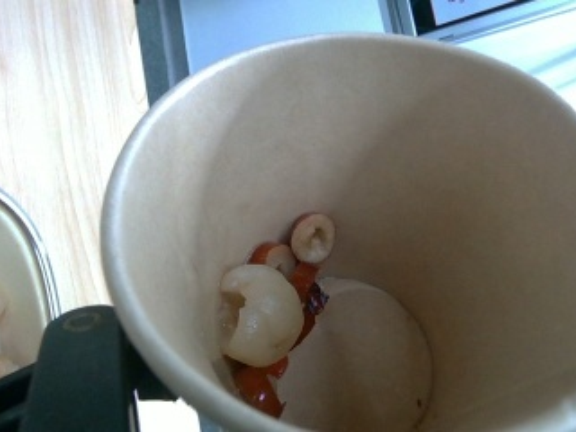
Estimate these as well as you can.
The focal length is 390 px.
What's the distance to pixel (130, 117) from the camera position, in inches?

17.0

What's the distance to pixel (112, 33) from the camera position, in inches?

16.9

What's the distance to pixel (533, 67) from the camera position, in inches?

52.2

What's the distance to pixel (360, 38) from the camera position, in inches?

3.5

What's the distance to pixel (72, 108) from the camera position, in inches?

14.1

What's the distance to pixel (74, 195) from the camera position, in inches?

13.5

